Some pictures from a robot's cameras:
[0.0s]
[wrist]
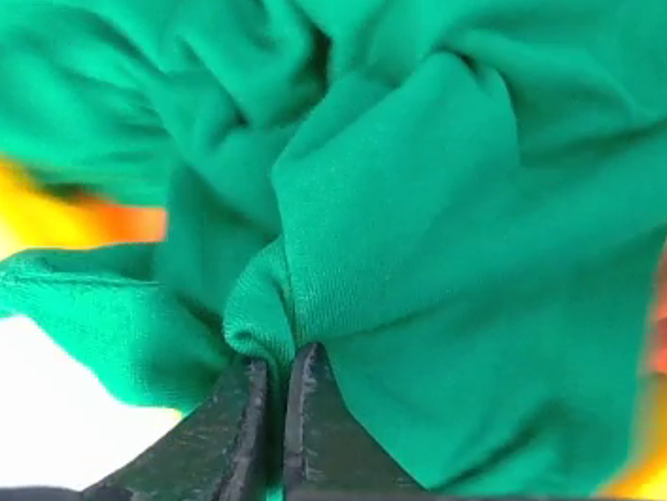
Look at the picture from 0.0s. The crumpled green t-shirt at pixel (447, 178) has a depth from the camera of eighteen centimetres.
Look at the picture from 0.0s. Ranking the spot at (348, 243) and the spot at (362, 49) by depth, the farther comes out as the spot at (362, 49).
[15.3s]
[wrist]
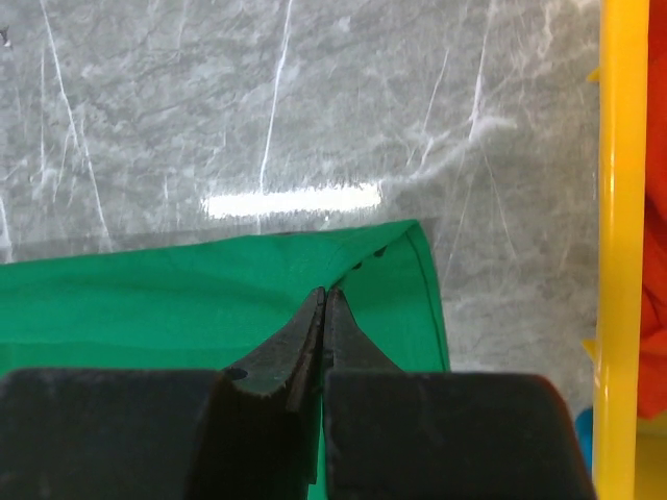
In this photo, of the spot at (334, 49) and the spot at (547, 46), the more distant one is the spot at (334, 49).
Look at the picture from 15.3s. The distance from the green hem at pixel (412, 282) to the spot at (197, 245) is fifteen centimetres.
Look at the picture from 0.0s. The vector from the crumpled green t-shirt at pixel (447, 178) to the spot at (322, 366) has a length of seven centimetres.
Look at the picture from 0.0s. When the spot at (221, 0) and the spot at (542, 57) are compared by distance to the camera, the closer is the spot at (542, 57).
